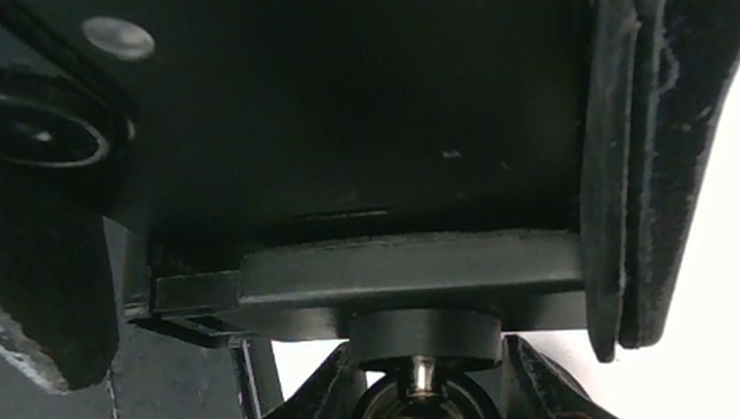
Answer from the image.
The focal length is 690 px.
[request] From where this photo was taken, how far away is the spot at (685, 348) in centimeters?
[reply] I'd say 29.3 cm.
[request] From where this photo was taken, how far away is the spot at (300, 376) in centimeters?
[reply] I'd say 32.1 cm.
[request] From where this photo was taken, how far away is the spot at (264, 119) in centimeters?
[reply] I'd say 8.6 cm.
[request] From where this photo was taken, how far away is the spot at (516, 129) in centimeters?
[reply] I'd say 8.8 cm.
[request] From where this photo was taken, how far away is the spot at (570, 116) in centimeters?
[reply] I'd say 8.5 cm.
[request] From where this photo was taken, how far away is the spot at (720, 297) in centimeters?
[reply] I'd say 29.8 cm.
